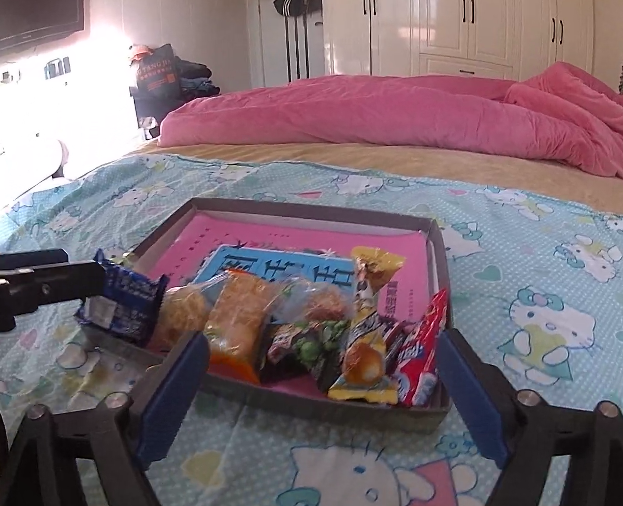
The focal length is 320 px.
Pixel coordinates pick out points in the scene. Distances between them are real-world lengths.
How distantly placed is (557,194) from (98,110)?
180.9 centimetres

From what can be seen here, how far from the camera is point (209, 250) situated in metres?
0.35

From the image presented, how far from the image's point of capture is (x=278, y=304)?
240 millimetres

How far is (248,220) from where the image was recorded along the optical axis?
0.39m

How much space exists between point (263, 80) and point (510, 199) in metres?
3.42

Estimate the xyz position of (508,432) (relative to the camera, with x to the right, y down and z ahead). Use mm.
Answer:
(48, 45, 58)

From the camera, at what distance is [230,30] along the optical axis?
8.298 ft

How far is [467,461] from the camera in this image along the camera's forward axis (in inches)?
5.93

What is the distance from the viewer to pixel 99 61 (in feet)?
4.07

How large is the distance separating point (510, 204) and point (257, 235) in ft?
1.19

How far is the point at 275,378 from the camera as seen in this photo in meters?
0.20

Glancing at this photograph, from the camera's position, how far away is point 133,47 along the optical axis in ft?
4.85

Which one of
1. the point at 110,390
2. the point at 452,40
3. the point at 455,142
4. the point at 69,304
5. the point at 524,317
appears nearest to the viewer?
the point at 110,390

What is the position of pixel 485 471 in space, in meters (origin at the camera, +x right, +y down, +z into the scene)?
(0.106, 0.137, 0.141)

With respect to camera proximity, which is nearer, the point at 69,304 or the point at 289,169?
the point at 69,304

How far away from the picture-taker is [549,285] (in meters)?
0.26

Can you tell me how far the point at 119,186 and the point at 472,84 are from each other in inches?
49.77

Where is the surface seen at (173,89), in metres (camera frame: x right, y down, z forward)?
(-0.921, -1.067, 1.750)

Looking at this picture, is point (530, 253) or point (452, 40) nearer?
point (530, 253)

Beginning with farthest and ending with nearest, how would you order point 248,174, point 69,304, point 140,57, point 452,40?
1. point 452,40
2. point 140,57
3. point 248,174
4. point 69,304

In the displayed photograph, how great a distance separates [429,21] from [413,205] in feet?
8.02

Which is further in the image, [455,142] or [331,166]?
[455,142]

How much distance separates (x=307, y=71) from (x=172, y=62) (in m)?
1.71
